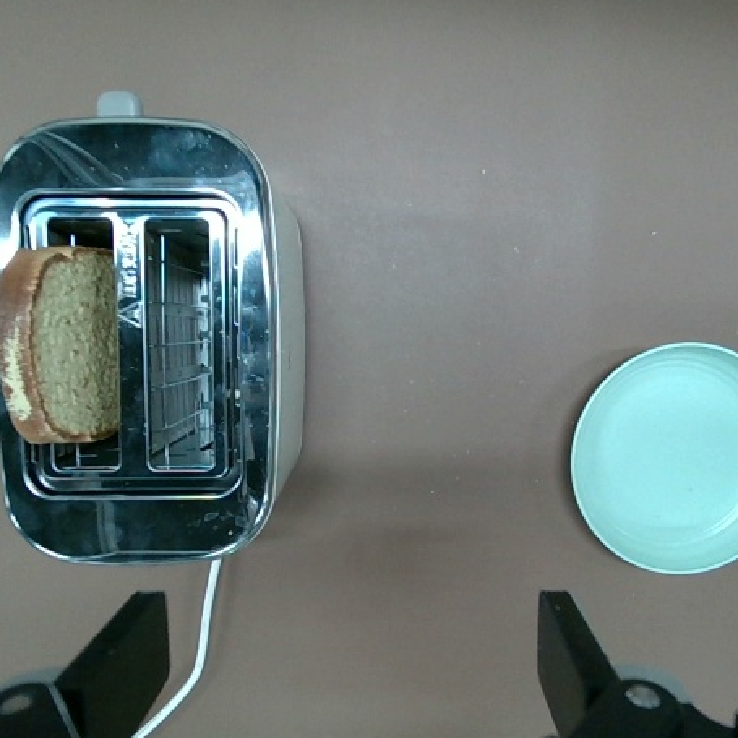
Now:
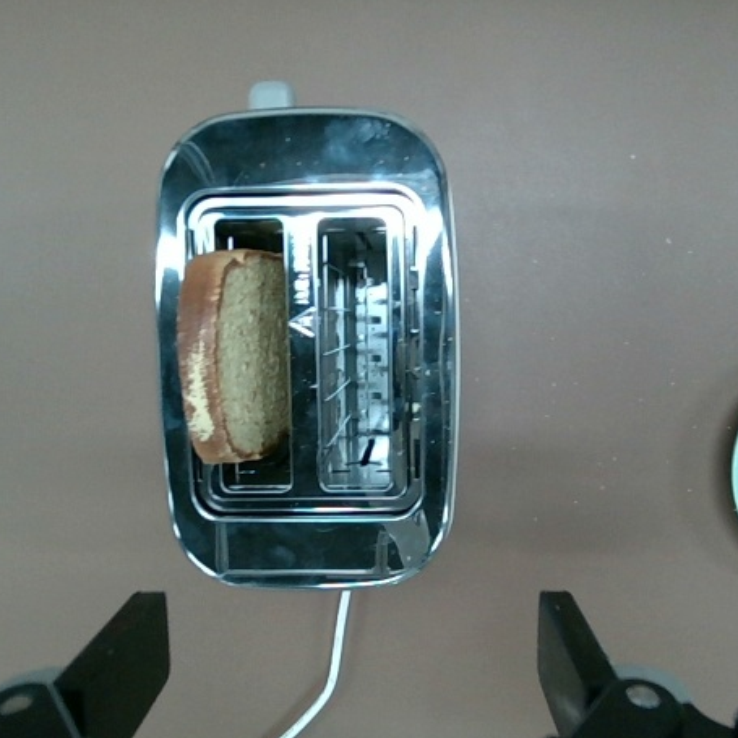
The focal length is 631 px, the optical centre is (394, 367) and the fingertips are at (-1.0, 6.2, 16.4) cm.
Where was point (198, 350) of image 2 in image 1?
[13, 335]
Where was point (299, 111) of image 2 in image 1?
[140, 120]
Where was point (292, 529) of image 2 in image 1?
[120, 507]
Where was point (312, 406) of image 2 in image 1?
[139, 391]
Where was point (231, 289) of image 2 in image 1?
[53, 281]
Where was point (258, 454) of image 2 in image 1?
[90, 437]
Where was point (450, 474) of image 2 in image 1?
[269, 455]
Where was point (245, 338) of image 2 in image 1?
[74, 327]
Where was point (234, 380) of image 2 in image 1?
[57, 365]
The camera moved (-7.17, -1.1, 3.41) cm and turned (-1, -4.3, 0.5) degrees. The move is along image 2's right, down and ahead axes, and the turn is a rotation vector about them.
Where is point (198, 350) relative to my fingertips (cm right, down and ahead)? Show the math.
In image 1: (13, 335)
Lens distortion: small
Without the rotation = (13, 335) rotated by (1, 4.3, -0.5) degrees = (74, 328)
Parallax in x = 74 - 198 = -124 px
Pixels from centre = 74 - 394 = -320 px
Depth = (focal length × move right - pixels from centre × move ahead) / parallax = (631 × (-7.17) - (-320) × 3.41) / (-124) = (-4524.27 - (-1091.2)) / (-124) = -3433.07 / (-124) = 27.7 cm
Right of the camera = (x - centre x) × depth / focal length = (198 - 394) × 27.7 / 631 = -8.6 cm
Down from the camera = (y - centre y) × depth / focal length = (350 - 367) × 27.7 / 631 = -0.7 cm
Offset = (right, down, depth) - fingertips = (-8.6, -0.7, 27.7) - (-1.0, 6.2, 16.4) = (-7.6, -6.9, 11.3) cm
Between the fingers? no
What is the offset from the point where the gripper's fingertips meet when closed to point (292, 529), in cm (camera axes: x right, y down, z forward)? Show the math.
In image 1: (120, 507)
Lens distortion: small
Without the rotation = (120, 507) rotated by (1, 4.3, -0.5) degrees = (177, 494)
Parallax in x = 177 - 292 = -115 px
Pixels from centre = 177 - 394 = -217 px
Depth = (focal length × move right - pixels from centre × move ahead) / parallax = (631 × (-7.17) - (-217) × 3.41) / (-115) = (-4524.27 - (-739.97)) / (-115) = -3784.3 / (-115) = 32.9 cm
Right of the camera = (x - centre x) × depth / focal length = (292 - 394) × 32.9 / 631 = -5.3 cm
Down from the camera = (y - centre y) × depth / focal length = (529 - 367) × 32.9 / 631 = 8.4 cm
Offset = (right, down, depth) - fingertips = (-5.3, 8.4, 32.9) - (-1.0, 6.2, 16.4) = (-4.3, 2.2, 16.5) cm
Between the fingers? no
